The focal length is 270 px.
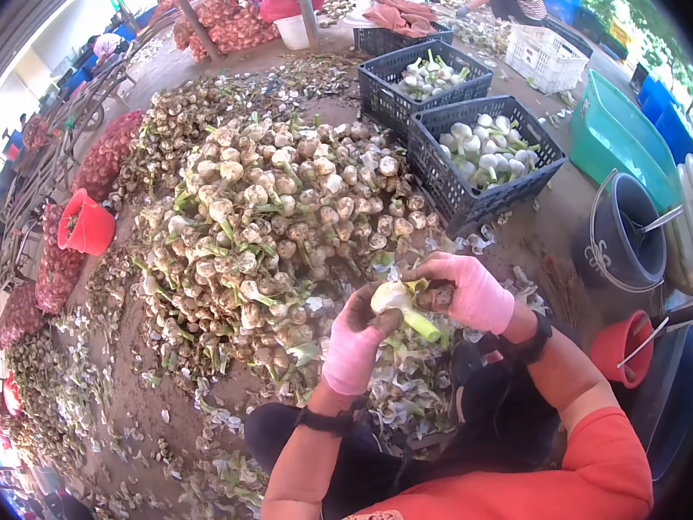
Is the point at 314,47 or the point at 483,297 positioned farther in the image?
the point at 314,47

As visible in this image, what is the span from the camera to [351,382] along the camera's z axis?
280mm

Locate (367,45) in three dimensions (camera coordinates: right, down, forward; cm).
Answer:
(12.1, -104.3, 98.7)

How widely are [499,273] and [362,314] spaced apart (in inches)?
23.72

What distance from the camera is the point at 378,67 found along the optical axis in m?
0.76

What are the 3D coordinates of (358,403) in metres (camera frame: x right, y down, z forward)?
(0.019, 0.197, 0.329)

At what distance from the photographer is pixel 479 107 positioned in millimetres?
652

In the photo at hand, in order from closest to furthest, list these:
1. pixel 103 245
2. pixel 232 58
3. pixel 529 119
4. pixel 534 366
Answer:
pixel 534 366 < pixel 529 119 < pixel 103 245 < pixel 232 58

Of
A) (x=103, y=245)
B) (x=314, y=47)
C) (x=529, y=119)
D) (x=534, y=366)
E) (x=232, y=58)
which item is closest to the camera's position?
(x=534, y=366)

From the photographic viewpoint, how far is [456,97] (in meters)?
0.71

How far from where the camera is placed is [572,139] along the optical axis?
31.56 inches

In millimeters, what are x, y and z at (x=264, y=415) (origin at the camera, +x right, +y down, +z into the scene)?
(-118, 230, 333)

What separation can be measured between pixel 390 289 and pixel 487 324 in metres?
0.12

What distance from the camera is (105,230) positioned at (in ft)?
2.73

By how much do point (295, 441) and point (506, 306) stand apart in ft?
0.97

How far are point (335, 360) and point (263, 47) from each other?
1.76 m

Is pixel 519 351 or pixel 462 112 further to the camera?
pixel 462 112

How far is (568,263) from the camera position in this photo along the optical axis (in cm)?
66.2

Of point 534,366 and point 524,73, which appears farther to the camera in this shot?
point 524,73

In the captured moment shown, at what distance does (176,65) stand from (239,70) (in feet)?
2.86

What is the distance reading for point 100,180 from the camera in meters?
0.87

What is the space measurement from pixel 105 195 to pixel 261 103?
101.1 cm

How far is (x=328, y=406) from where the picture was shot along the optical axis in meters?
0.28
